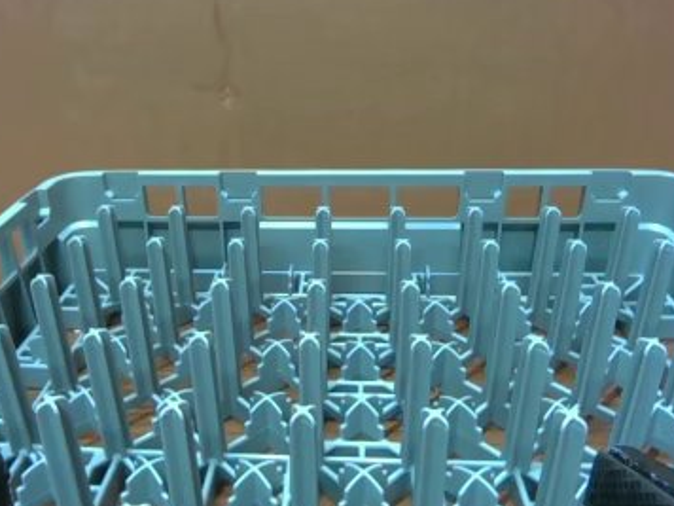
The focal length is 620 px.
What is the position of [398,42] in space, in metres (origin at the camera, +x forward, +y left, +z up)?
(0.550, -0.054, 0.187)

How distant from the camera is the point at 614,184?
463 mm

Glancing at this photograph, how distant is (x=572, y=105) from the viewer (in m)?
0.565

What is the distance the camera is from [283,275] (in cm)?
49.2

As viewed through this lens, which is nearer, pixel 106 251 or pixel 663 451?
pixel 663 451

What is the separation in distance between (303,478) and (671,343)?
0.953ft

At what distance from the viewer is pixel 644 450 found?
0.327 m

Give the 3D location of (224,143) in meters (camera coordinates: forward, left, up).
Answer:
(0.601, 0.112, 0.108)

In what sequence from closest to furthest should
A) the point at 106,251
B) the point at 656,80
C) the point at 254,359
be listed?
the point at 254,359, the point at 106,251, the point at 656,80

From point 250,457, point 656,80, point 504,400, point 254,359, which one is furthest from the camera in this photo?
point 656,80

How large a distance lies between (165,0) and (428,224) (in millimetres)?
313

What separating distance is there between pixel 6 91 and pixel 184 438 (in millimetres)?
502

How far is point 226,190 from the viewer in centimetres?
47.4

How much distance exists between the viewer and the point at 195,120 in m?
0.592

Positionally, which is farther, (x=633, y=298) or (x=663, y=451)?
(x=633, y=298)

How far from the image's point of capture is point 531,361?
12.25 inches

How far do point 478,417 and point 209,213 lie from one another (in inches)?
10.43

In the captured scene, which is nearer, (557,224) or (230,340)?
(230,340)

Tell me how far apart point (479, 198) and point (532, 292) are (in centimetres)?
8.0

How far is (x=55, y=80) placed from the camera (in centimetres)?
58.4

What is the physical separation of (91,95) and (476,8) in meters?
0.368

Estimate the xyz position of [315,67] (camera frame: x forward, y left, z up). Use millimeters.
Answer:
(564, 21, 171)

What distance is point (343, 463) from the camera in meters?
0.312
